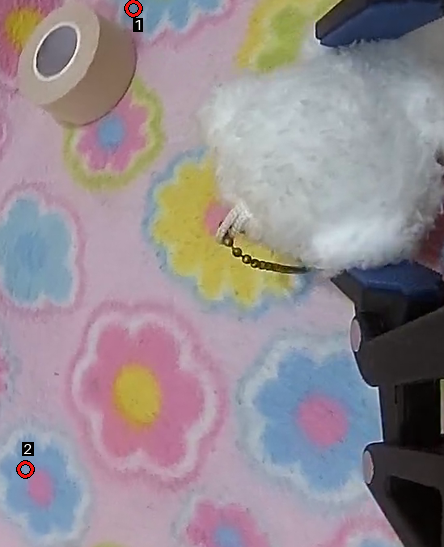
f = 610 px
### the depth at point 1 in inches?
9.6 in

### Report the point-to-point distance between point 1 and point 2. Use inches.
8.0 in

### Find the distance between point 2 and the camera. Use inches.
9.0 in

